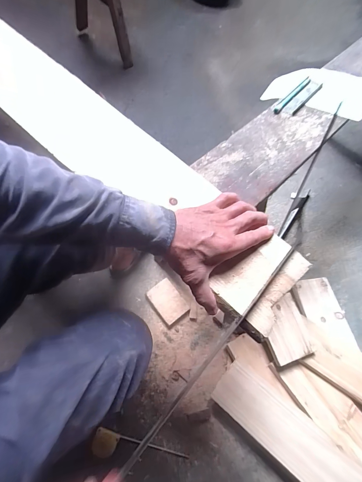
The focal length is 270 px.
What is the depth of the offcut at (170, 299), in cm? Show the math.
Opposite edges: (154, 285), (180, 318)
Actual span across the view ≈ 12.6 cm
Span in the image = √((180 − 154)² + (318 − 285)²) = 42 px
Distance = focal length × actual span ÷ span in the image = 270 × 12.6 ÷ 42 = 81.0 cm
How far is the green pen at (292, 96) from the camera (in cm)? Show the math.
Opposite edges: (308, 77), (273, 112)
Actual span across the view ≈ 10.5 cm
Span in the image = √((308 − 273)² + (112 − 77)²) = 49 px
Distance = focal length × actual span ÷ span in the image = 270 × 10.5 ÷ 49 = 57.9 cm
